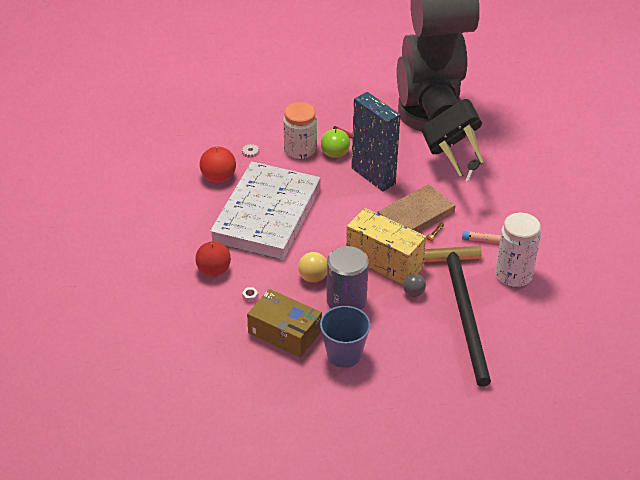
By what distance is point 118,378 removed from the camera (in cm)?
202.8

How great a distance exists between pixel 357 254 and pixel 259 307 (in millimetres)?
198

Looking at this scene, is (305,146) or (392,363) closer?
(392,363)

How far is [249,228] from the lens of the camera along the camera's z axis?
2256mm

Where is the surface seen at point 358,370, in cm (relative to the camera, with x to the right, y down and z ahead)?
(6.7, 22.8, 204.5)

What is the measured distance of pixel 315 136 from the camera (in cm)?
243.1

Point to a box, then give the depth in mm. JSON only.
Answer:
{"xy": [284, 322], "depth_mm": 2054}

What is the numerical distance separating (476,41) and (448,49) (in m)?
0.411

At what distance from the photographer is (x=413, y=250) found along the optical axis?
2144 millimetres

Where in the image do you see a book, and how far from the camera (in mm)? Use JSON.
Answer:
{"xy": [266, 210], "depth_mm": 2293}

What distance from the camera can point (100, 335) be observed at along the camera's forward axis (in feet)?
6.885

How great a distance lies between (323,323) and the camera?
2028mm

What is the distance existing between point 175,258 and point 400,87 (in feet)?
2.097

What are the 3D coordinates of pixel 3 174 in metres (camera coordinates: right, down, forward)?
(-0.651, -0.135, 2.413)

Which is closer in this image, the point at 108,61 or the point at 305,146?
the point at 305,146

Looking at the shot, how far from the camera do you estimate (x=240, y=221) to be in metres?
2.270

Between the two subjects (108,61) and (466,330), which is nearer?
(466,330)

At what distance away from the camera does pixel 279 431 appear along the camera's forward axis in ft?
6.395

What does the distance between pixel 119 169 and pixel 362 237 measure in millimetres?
569
